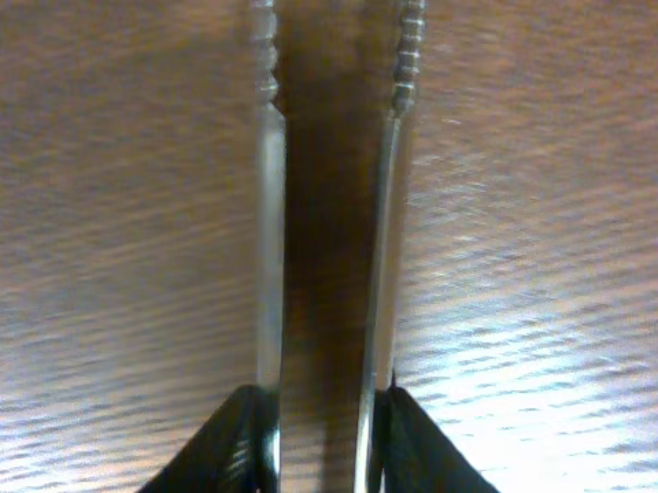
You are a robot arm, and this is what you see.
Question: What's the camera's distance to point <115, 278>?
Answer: 9.7 cm

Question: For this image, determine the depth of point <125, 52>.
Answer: 8.9 cm

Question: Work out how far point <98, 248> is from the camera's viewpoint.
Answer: 9.6 cm

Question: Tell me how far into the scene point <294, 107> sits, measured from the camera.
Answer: 9.0 cm

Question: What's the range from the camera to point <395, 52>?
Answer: 8.8 cm

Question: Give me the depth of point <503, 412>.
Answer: 9.9 cm

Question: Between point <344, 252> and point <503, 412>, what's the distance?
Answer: 5.1 cm

